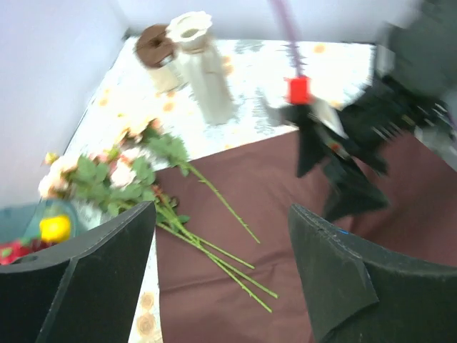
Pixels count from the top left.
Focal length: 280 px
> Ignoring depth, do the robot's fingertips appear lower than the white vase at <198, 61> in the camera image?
Yes.
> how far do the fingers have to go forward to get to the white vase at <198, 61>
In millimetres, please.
387 millimetres from the fingertips.
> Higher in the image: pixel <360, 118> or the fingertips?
Pixel <360, 118> is higher in the image.
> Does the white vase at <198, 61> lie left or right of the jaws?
Should be left.
